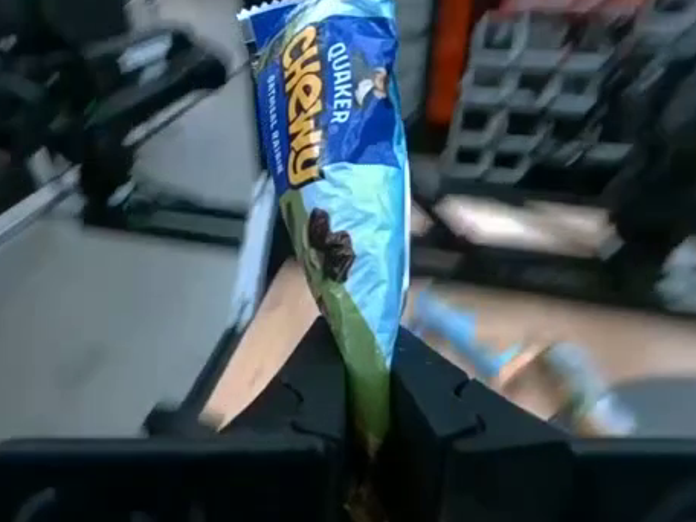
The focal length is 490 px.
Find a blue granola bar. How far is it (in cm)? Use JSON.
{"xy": [335, 173], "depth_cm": 8.7}
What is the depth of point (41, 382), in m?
1.434
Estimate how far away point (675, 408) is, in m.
0.387
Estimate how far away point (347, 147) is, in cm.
8.8
